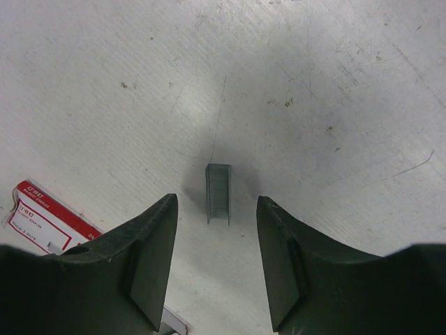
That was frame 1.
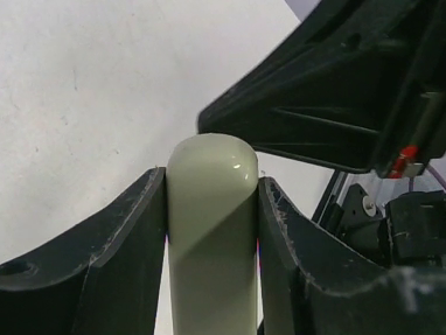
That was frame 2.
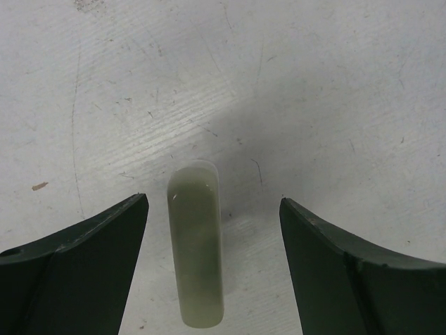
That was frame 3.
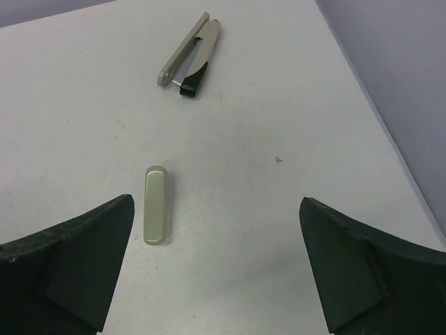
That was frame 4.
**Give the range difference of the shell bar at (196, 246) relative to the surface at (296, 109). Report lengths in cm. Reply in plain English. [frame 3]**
-3.7 cm, approximately.

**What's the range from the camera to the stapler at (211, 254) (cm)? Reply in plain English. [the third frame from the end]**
Its depth is about 14.3 cm.

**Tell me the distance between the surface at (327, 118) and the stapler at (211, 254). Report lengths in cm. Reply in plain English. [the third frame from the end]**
Best guess: 8.8 cm.

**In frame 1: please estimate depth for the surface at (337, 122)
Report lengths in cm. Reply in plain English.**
I'd estimate 13.1 cm.

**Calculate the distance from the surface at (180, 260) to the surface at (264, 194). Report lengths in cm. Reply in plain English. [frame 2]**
Roughly 4.0 cm in a straight line.

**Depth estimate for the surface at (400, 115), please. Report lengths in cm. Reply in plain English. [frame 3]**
The depth is 19.2 cm.

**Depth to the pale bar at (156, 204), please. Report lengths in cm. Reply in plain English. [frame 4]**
I'd estimate 36.0 cm.

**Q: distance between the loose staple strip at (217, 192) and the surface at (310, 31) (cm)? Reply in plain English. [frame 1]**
Approximately 9.3 cm.

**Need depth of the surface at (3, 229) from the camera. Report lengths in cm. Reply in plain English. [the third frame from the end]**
I'd estimate 34.1 cm.

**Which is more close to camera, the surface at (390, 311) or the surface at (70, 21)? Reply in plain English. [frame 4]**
The surface at (390, 311) sits closer.

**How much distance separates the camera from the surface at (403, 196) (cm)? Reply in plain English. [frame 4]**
I'd say 41.5 cm.

